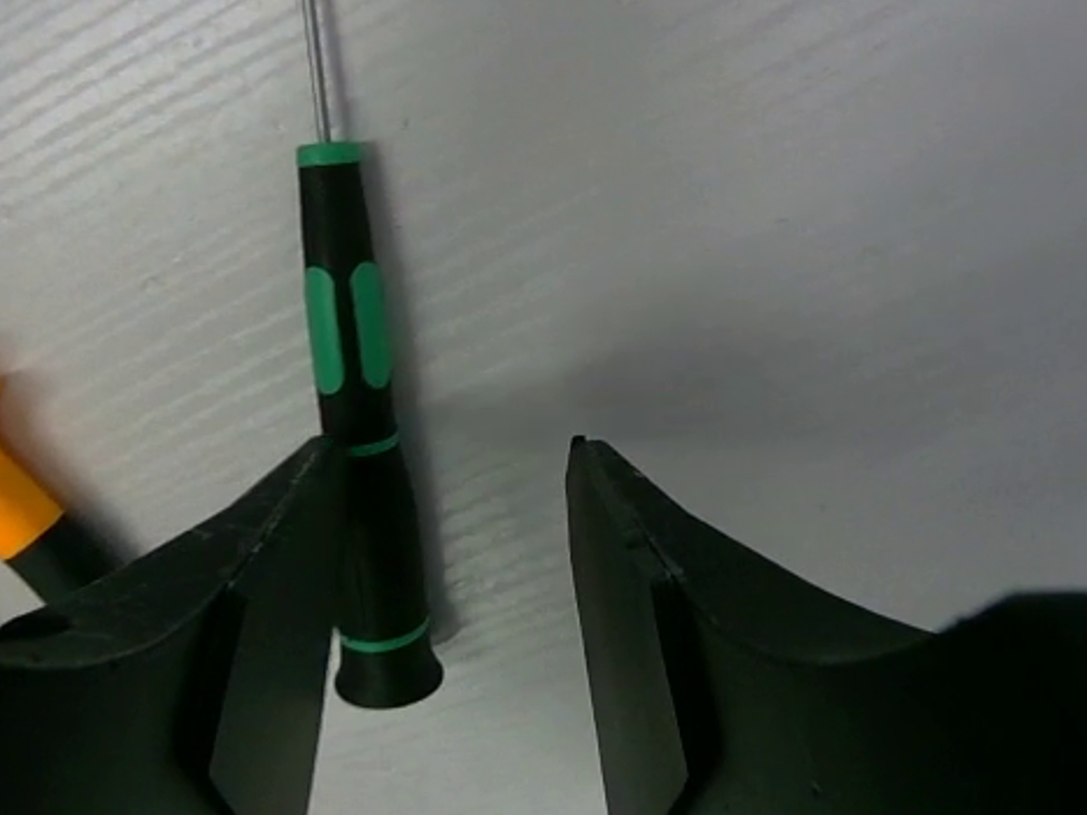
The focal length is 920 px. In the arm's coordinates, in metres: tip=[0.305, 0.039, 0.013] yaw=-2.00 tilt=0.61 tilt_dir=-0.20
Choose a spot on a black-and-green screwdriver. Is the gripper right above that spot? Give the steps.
Black-and-green screwdriver: pixel (352, 336)
Going straight down, the gripper lands at: (466, 432)
Gap right in the picture ≈ -0.017 m
Gap up in the picture ≈ 0.020 m
Picture right, in the arm's axes = (cos(yaw), sin(yaw)) = (cos(-2.00), sin(-2.00)) = (-0.416, -0.909)
Picture up, in the arm's axes = (-sin(yaw), cos(yaw)) = (0.909, -0.416)
Move = gap right × picture right + gap up × picture up = -0.017 × (-0.416, -0.909) + 0.020 × (0.909, -0.416) = (0.025, 0.007) m
Goal = tip + move = (0.305, 0.039) + (0.025, 0.007) = (0.330, 0.046) m
Length of the move = √(0.025² + 0.007²) = 0.026 m
Lined up (within 0.02 m)? 0.026 ≥ 0.02, so no
